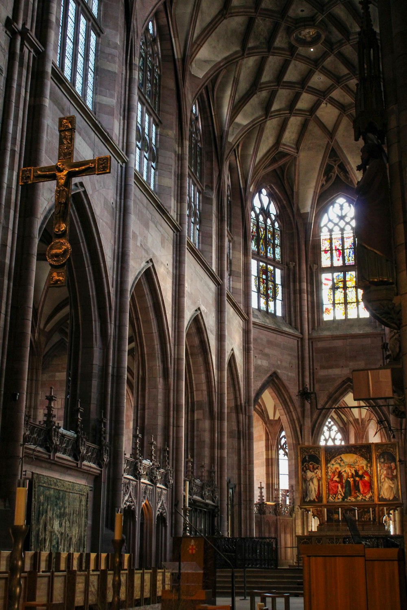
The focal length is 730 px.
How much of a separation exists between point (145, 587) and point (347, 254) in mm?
24389

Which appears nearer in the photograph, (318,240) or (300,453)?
(300,453)

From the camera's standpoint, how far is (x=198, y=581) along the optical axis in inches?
404

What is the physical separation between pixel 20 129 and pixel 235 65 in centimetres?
1524

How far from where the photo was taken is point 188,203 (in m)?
24.3

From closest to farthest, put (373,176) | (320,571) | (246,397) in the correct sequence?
1. (320,571)
2. (373,176)
3. (246,397)

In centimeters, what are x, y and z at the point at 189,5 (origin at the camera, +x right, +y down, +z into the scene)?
(-44, -920, 2242)

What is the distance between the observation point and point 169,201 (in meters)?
21.2

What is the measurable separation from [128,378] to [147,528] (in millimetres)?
15349

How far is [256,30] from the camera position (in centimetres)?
2503

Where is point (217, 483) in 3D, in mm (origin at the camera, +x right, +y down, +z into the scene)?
(456, 5801, 23781)

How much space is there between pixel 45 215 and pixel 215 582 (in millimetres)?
7195

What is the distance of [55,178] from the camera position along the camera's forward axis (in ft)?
28.2

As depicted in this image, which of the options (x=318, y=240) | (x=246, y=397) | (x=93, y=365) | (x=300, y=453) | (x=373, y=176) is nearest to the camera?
(x=373, y=176)

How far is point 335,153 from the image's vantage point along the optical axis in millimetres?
33344

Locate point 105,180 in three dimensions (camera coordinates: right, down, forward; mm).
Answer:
(-2210, -2796, 16453)

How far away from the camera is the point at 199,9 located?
2269 cm

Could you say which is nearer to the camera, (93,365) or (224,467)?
(93,365)

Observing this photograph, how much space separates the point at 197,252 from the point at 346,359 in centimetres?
1126

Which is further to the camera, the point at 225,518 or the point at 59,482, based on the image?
the point at 225,518

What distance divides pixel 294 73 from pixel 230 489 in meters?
15.7

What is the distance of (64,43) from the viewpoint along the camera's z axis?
15.8 meters

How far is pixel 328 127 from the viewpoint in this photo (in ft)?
103
